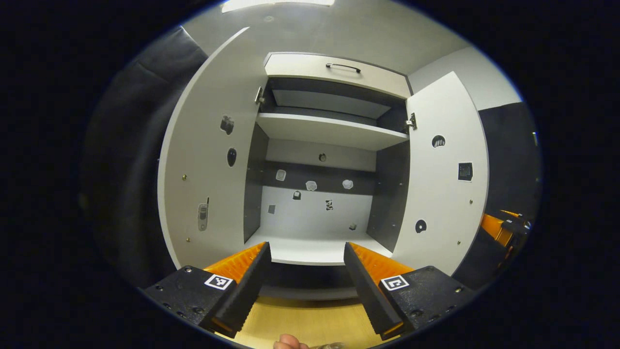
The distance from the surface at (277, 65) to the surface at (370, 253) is 55.0 cm.
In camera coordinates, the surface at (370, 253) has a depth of 11.2 cm.
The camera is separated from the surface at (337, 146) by 63.4 cm.
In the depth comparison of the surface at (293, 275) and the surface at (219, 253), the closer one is the surface at (219, 253).
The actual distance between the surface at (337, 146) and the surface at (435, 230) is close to 51.1 cm.
